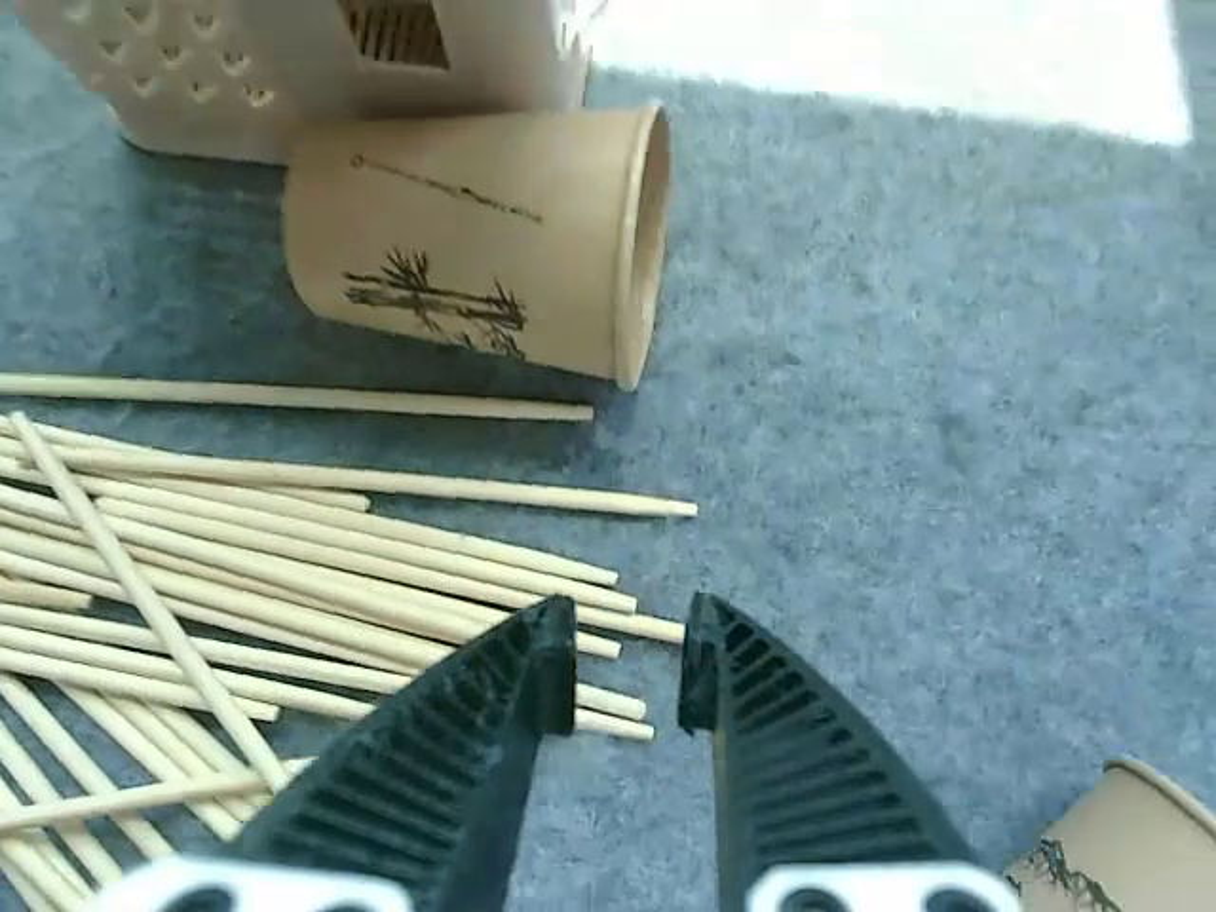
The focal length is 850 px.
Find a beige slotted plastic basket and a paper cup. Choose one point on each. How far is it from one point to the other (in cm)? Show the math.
Beige slotted plastic basket: at (200, 76), depth ≈ 22.5 cm
Paper cup: at (504, 232), depth ≈ 19.7 cm
Difference across the image ≈ 9.6 cm
Depth difference = 22.5 − 19.7 = 2.8 cm
Total distance = √(difference across the image² + depth difference²) = √(9.6² + 2.8²) = 10.0 cm
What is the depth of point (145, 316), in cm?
25.4
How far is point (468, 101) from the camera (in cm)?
22.3
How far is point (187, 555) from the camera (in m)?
0.233
